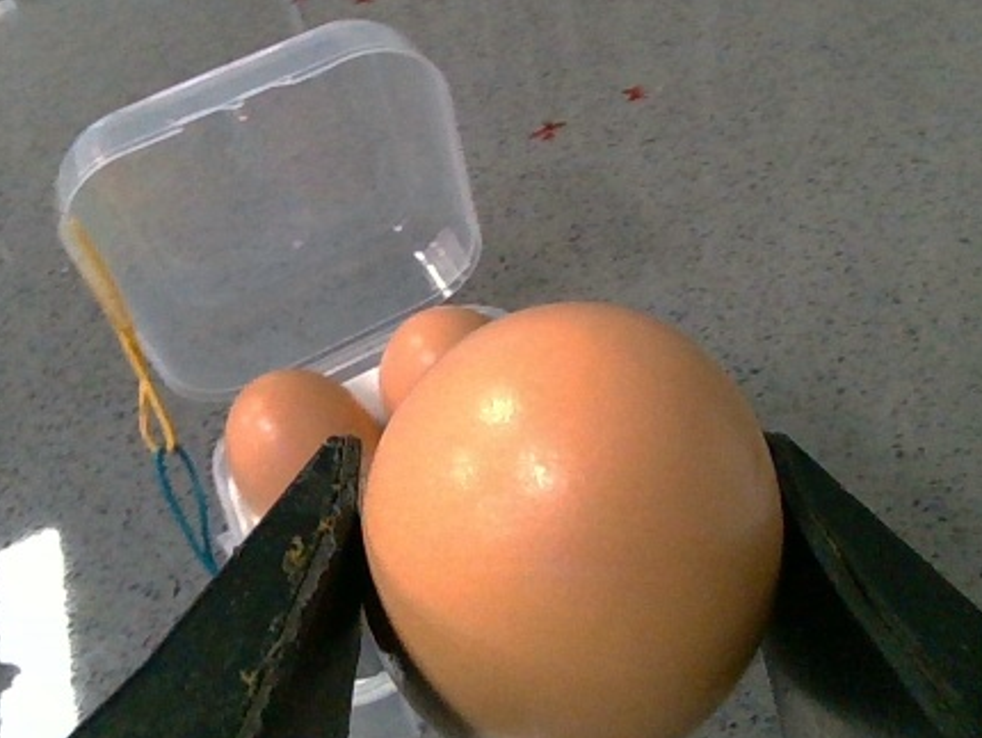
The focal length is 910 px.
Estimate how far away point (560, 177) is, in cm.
38.8
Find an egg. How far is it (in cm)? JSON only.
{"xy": [569, 515], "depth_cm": 7.4}
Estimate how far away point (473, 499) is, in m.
0.077
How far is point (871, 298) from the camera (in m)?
0.298
